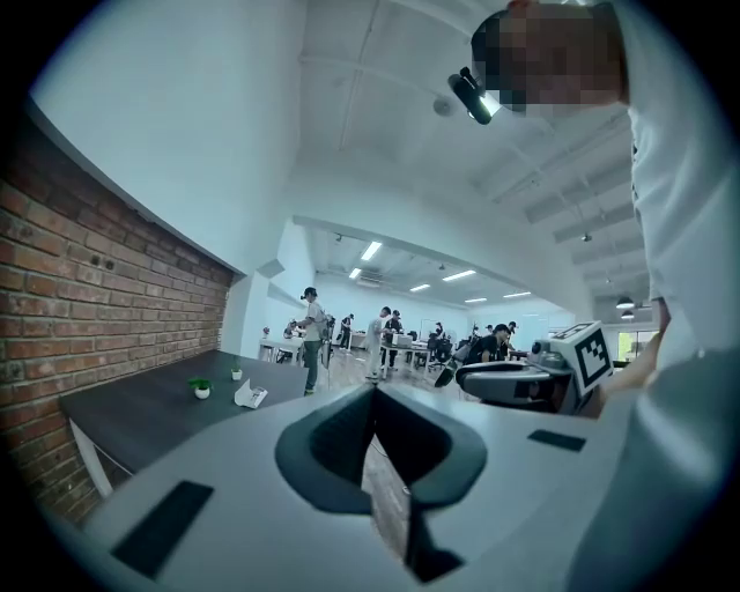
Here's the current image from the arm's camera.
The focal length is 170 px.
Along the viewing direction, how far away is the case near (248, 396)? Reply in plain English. I'd say 0.62 m.
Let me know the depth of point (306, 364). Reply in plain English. Point (306, 364) sits about 2.40 m away.
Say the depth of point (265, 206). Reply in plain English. Roughly 1.28 m from the viewpoint.
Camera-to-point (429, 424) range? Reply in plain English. 0.06 m from the camera.
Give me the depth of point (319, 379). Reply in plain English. About 2.87 m.
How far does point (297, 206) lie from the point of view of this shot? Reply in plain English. Approximately 1.57 m.
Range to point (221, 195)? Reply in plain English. Looks like 0.70 m.
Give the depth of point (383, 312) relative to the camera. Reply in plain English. That's 4.11 m.
